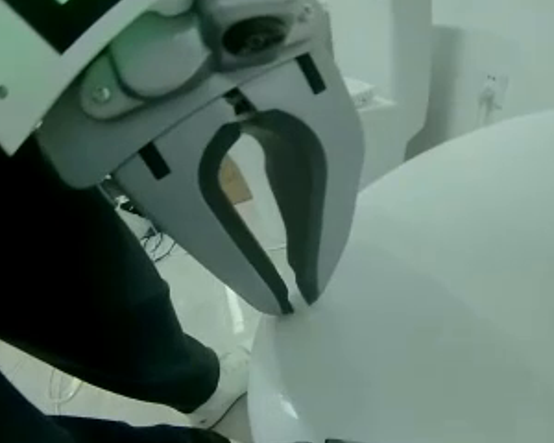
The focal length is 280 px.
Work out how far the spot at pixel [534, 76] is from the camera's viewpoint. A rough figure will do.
Estimated at 45 centimetres.
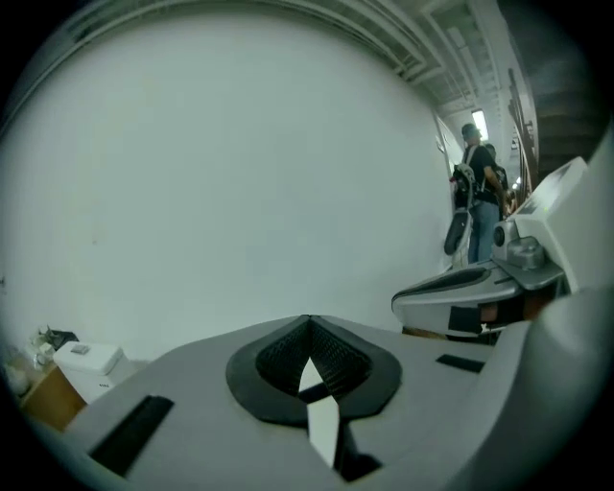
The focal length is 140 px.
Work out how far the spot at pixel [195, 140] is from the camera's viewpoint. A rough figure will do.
Estimated at 34 centimetres.
